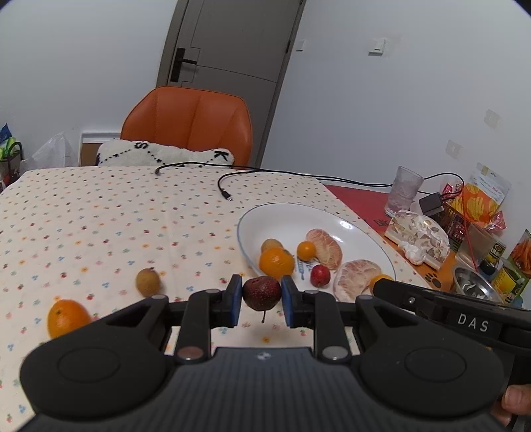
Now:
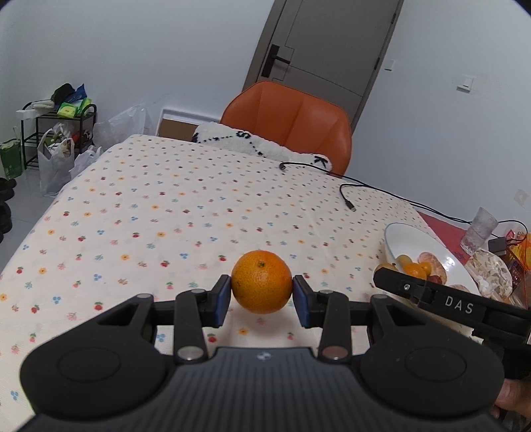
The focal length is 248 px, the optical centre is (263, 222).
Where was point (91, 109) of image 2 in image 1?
[17, 147]
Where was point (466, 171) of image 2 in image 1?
[389, 134]
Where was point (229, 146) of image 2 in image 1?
[128, 160]
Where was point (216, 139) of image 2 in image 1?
[116, 155]
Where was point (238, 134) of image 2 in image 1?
[136, 145]
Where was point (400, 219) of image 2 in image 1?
[295, 198]
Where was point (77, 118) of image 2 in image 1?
[5, 159]
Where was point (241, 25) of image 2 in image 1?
[145, 34]
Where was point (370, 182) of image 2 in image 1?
[294, 165]
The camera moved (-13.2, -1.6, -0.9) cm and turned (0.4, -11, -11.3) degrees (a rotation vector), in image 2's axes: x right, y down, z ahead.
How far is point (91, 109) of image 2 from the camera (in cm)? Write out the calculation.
Same point in image 1: (17, 147)
Lens distortion: too large to triangulate
Depth ≈ 123.3 cm
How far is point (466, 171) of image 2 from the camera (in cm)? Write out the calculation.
Same point in image 1: (389, 134)
Lens distortion: too large to triangulate
Depth ≈ 79.7 cm
